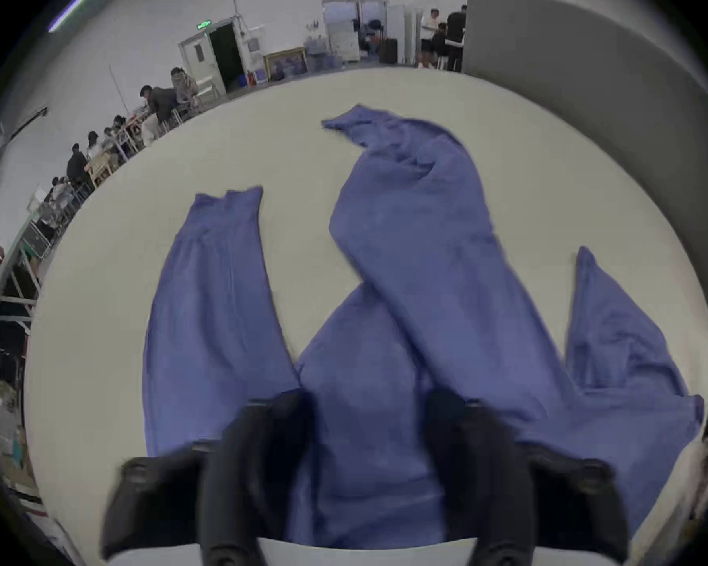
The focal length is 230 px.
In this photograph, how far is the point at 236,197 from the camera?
0.217 metres

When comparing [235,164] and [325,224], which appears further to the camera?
[235,164]

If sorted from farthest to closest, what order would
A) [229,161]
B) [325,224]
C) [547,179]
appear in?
[229,161] → [547,179] → [325,224]

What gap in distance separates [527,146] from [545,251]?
0.260m

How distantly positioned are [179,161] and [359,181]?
1.334 ft

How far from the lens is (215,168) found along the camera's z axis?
0.266 metres

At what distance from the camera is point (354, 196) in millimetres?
191

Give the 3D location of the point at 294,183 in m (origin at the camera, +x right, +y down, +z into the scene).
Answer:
(-0.061, -0.103, 0.214)

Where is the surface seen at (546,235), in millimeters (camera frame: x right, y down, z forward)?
(181, -47, 161)

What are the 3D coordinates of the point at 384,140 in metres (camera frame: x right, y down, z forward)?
(0.035, -0.173, 0.237)

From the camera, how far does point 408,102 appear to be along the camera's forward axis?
353 mm

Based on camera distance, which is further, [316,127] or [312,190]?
[316,127]

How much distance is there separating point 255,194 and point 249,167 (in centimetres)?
7.2

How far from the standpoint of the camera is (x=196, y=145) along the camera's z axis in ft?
1.192

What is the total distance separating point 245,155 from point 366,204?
8.72 inches

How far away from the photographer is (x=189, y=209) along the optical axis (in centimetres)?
21.9

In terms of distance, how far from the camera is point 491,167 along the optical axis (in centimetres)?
21.6

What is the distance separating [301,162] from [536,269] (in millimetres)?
261

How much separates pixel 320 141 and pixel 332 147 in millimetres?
30

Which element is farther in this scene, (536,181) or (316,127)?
(316,127)

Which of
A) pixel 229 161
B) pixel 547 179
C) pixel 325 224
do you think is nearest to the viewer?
pixel 325 224

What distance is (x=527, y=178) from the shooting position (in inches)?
8.22

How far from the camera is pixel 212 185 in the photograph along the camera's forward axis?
240mm
